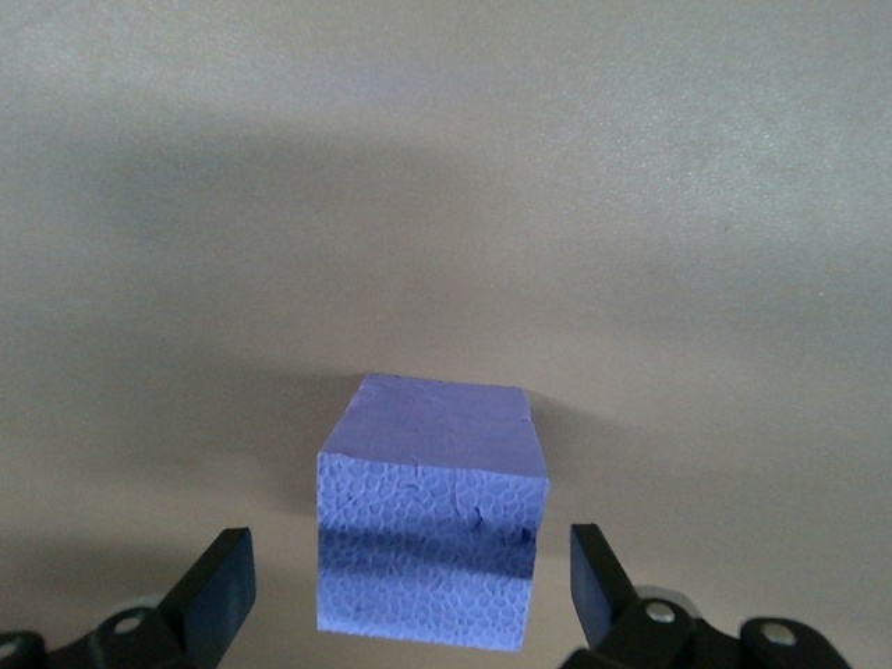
Prompt: distance from fingertips to the purple block at (432, 487) in millimeters?
Response: 36 mm.

